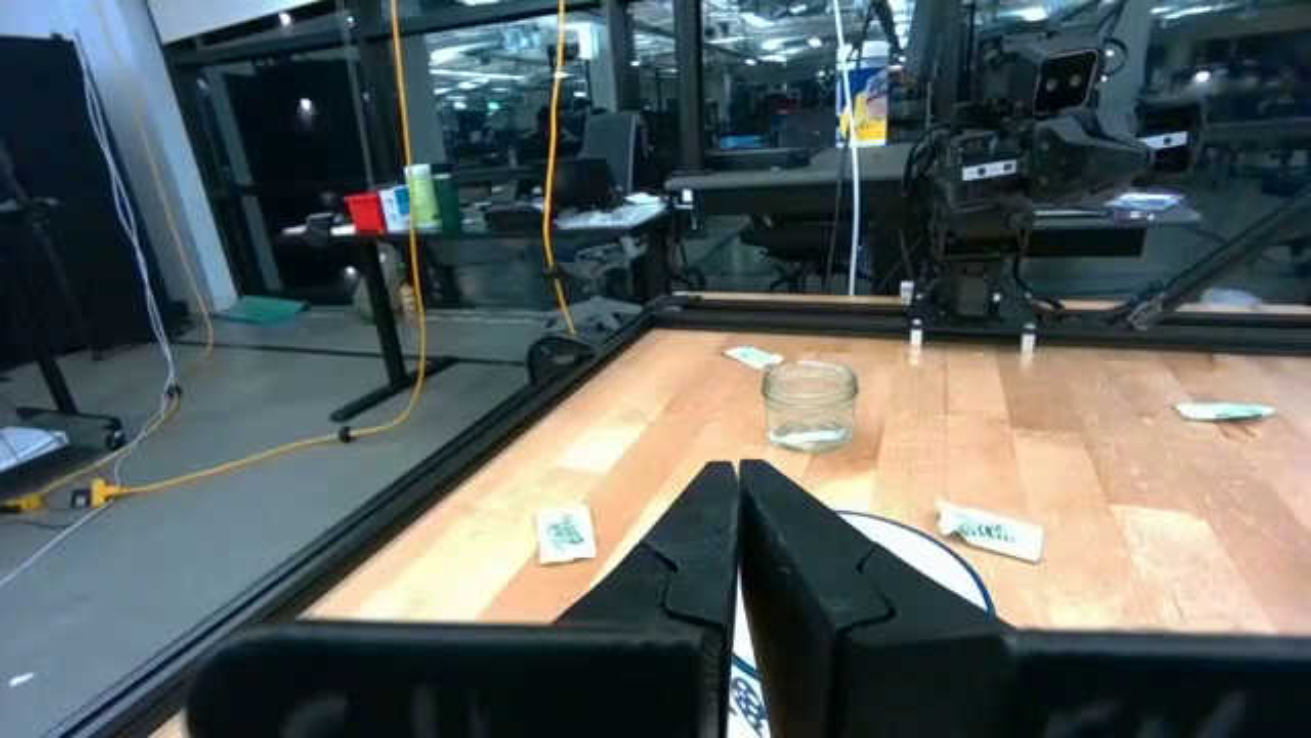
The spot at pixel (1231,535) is 0.0 cm above the table.
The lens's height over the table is 24.7 cm.
